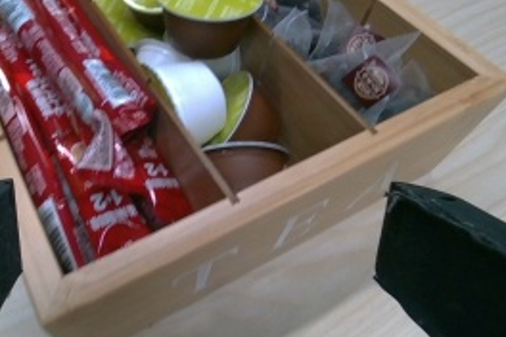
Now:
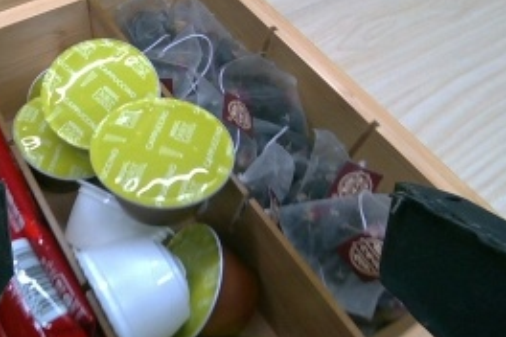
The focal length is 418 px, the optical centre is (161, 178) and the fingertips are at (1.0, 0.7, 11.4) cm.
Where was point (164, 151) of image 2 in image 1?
out of view
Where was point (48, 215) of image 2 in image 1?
[120, 40]
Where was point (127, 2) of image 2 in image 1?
out of view
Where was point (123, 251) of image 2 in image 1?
[182, 66]
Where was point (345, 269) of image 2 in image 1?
[350, 94]
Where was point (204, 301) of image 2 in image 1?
[236, 113]
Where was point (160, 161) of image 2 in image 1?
out of view
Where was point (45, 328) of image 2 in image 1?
[118, 107]
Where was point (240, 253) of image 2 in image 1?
[267, 97]
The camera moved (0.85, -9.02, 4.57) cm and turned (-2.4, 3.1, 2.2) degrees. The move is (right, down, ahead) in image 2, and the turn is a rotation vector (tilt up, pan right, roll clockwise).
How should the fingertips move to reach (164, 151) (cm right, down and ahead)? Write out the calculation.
Match in image 1: out of view, so can't triangulate
Depth by eye ≈ 15.3 cm
Right of the camera = (x − centre x) × depth / focal length = (164 − 161) × 15.3 / 418 = 0.1 cm
Down from the camera = (y − centre y) × depth / focal length = (151 − 178) × 15.3 / 418 = -1.0 cm
From the fingertips = (right, down, depth) − fingertips = (0.1, -1.0, 15.3) − (1.0, 0.7, 11.4) = (-0.9, -1.7, 3.9) cm
Between the fingers? no
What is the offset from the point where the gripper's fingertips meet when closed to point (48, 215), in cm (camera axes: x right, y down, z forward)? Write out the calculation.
Match in image 1: (120, 40)
Lens distortion: small
With the camera's turn undone = (120, 40) rotated by (2.4, -3.1, -2.2) degrees = (90, 21)
Parallax in y = 21 − 215 = -194 px
Pixels from centre = 21 − 178 = -157 px
Depth = (focal length × move down − pixels from centre × move ahead) / parallax = (418 × (-9.02) − (-157) × 4.57) / (-194) = (-3770.36 − (-717.49)) / (-194) = -3052.87 / (-194) = 15.7 cm
Right of the camera = (x − centre x) × depth / focal length = (48 − 161) × 15.7 / 418 = -4.2 cm
Down from the camera = (y − centre y) × depth / focal length = (215 − 178) × 15.7 / 418 = 1.4 cm
From the fingertips = (right, down, depth) − fingertips = (-4.2, 1.4, 15.7) − (1.0, 0.7, 11.4) = (-5.2, 0.7, 4.3) cm
Between the fingers? no
